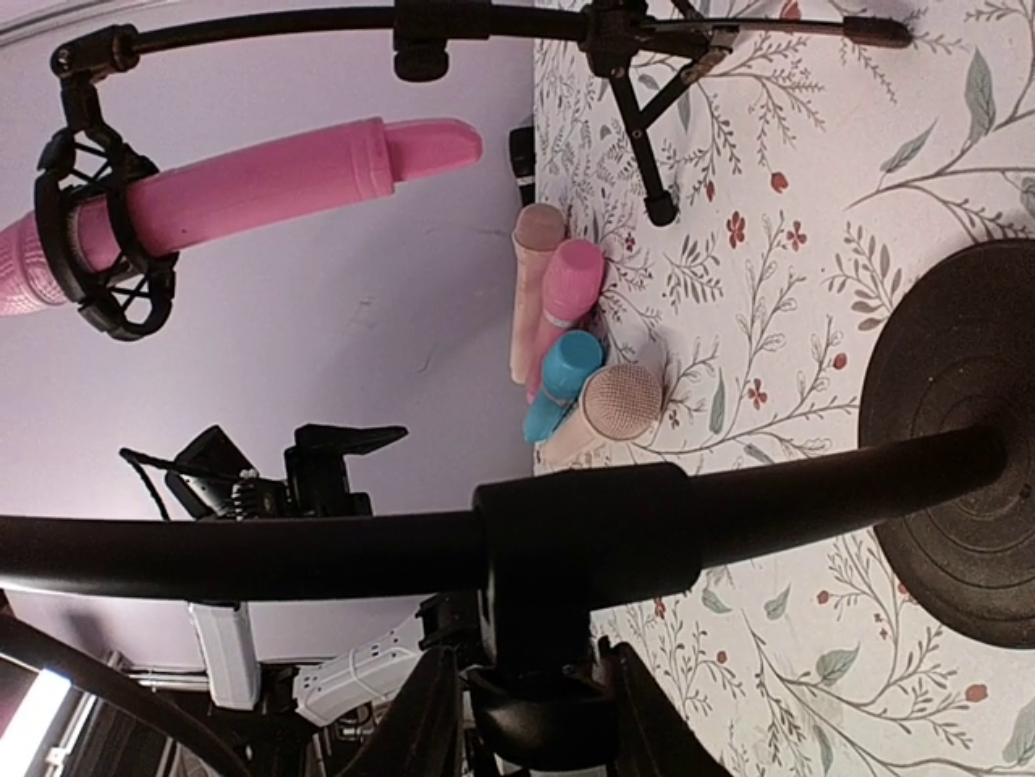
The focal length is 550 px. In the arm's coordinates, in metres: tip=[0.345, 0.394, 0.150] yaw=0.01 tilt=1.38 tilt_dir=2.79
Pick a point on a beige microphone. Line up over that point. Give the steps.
Beige microphone: pixel (620, 403)
Where the gripper would land: (949, 555)
Error right in the image ~ -0.210 m
Error up in the image ~ 0.022 m
Image right, in the arm's axes = (cos(yaw), sin(yaw)) = (cos(0.01), sin(0.01)) = (1.000, 0.010)
Image up, in the arm's axes = (-sin(yaw), cos(yaw)) = (-0.010, 1.000)
Move = error right * image right + error up * image up = -0.210 * (1.000, 0.010) + 0.022 * (-0.010, 1.000) = (-0.210, 0.020) m
Target = tip + move = (0.345, 0.394) + (-0.210, 0.020) = (0.135, 0.414) m
Length of the move = sqrt((-0.210)**2 + 0.020**2) = 0.211 m
Already lined up (within 0.02 m)? 0.211 >= 0.02, so no
